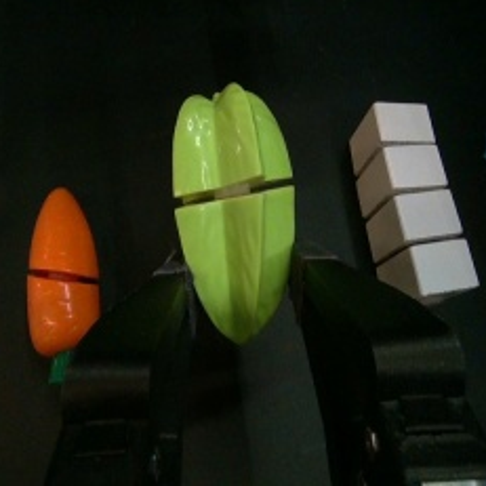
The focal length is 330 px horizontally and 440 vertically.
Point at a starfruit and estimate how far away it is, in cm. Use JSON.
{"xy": [232, 165], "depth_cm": 11.7}
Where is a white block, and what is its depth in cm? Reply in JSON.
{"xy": [402, 221], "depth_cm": 18.1}
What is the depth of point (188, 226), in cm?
11.9
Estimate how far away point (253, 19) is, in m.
0.26
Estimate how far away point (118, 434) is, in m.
0.07
